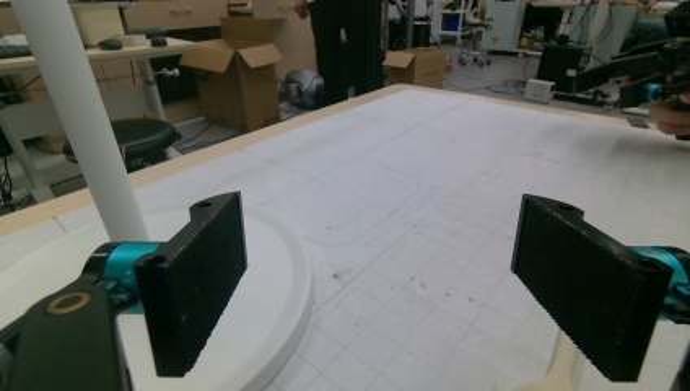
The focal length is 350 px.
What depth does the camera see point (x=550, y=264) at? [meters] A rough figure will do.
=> Roughly 0.09 m.
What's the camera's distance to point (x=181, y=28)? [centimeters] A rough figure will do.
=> Close to 241 cm.
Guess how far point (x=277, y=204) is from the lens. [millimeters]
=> Point (x=277, y=204) sits about 328 mm away.
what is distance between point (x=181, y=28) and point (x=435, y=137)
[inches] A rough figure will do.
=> Around 100 in, point to point.
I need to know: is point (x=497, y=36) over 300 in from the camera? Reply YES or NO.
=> NO
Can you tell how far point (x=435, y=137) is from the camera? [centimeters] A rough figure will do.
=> 47 cm, roughly.
